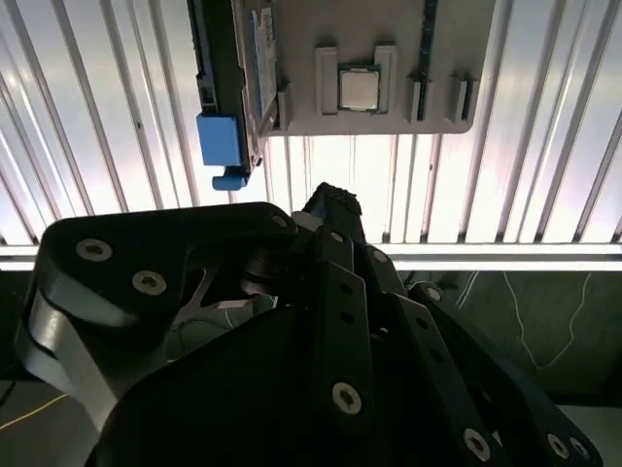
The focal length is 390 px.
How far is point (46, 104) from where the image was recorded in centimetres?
35.7

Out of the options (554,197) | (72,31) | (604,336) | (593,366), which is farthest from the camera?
(593,366)

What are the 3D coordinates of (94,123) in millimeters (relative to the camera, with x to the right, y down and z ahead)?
(-204, -104, 365)

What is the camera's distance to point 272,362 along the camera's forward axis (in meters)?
0.073

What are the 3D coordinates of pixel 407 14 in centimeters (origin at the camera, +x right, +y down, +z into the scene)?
(7.6, -16.9, 29.6)

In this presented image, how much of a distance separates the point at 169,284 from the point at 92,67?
0.348 m

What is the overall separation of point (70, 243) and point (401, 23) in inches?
12.03

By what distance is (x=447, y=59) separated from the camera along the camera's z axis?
31.1 cm

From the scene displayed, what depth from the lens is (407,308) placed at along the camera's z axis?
98 millimetres

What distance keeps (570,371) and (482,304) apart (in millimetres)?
575

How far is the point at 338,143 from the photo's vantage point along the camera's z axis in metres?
0.364

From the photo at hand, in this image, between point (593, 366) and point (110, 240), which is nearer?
point (110, 240)

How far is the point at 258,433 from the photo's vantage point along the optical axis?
60 mm

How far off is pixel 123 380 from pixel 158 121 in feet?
1.112

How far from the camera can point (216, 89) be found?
0.626 ft

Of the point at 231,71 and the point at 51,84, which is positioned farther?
the point at 51,84

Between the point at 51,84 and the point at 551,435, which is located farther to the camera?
the point at 51,84

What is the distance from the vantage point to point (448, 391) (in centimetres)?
7.4

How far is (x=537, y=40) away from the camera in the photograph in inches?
12.15

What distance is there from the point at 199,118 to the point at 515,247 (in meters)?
0.359

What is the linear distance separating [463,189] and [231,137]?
266 millimetres

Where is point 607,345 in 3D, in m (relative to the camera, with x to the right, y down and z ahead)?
(1.229, 0.469, 1.567)

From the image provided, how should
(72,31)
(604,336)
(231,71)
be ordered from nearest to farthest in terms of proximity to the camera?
1. (231,71)
2. (72,31)
3. (604,336)
